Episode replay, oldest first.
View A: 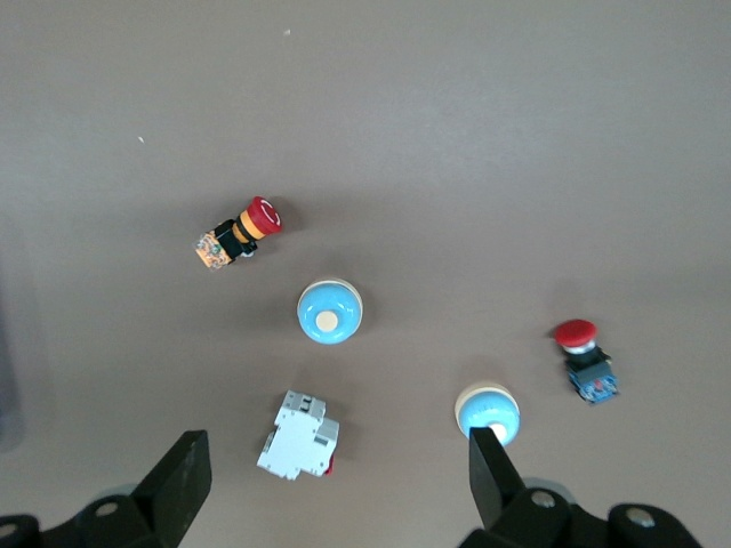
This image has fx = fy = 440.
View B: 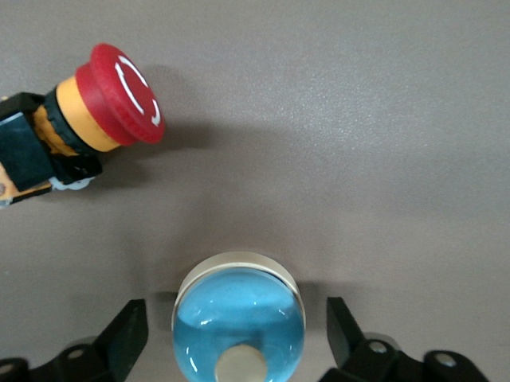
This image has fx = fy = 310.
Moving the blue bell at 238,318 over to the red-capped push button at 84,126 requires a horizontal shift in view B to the left.
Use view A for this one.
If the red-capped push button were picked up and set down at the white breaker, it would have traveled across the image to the left.
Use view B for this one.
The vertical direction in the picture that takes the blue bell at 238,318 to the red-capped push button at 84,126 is up.
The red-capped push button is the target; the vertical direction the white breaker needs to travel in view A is up.
